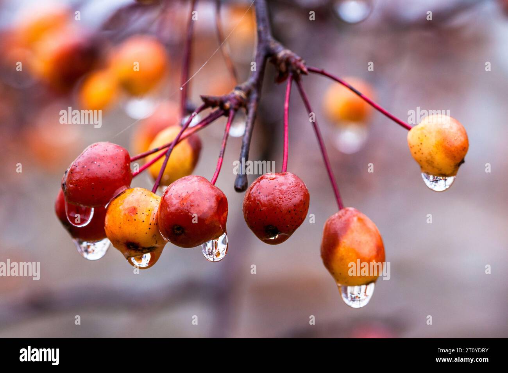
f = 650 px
check: width of the crabapple at pixel 350,246 < 2 cm? True or false? Answer: true
Need to know how long the fruit stalk at pixel 321,144 is before moving on. Answer: 2.2 cm
How wide is the fruit stalk at pixel 321,144 from the gripper's point of view? Answer: 0.1 cm
